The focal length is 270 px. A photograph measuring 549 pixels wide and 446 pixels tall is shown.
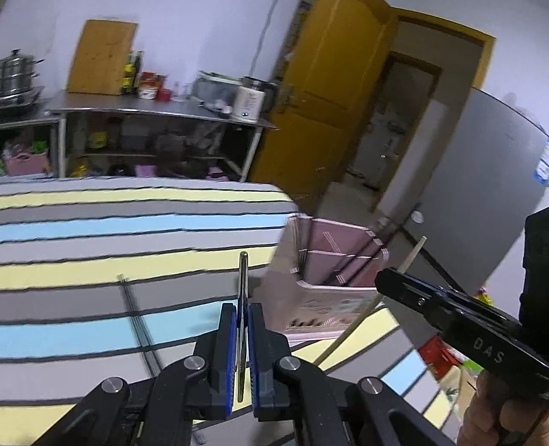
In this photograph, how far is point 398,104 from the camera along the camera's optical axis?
3224 mm

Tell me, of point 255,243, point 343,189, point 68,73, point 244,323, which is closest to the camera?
point 244,323

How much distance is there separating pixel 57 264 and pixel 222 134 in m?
1.498

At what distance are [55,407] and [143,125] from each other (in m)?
1.466

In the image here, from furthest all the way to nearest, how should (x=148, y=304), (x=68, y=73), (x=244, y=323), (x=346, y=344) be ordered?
1. (x=68, y=73)
2. (x=346, y=344)
3. (x=148, y=304)
4. (x=244, y=323)

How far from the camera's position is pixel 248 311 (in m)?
0.111

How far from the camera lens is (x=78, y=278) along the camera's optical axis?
10.98 inches

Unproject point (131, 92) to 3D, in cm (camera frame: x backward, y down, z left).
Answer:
(-119.1, -75.0, 76.8)

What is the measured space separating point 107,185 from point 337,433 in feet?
1.904

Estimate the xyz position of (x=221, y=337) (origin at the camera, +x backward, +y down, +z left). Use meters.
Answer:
(-0.089, 0.042, 0.019)

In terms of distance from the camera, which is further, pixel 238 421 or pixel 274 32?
pixel 274 32

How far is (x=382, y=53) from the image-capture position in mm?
1586

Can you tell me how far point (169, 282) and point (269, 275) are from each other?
0.141 meters

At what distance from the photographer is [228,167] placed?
64.22 inches

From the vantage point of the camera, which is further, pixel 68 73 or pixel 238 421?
pixel 68 73

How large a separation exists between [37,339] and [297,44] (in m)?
1.626

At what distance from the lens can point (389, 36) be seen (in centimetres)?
150.6

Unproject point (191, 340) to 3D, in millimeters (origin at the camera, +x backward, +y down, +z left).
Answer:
(-285, 141, 97)

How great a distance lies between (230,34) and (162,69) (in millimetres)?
475

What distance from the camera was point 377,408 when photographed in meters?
0.054

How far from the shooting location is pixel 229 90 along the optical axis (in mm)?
1349

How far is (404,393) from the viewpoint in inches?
12.49

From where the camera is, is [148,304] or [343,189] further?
[343,189]
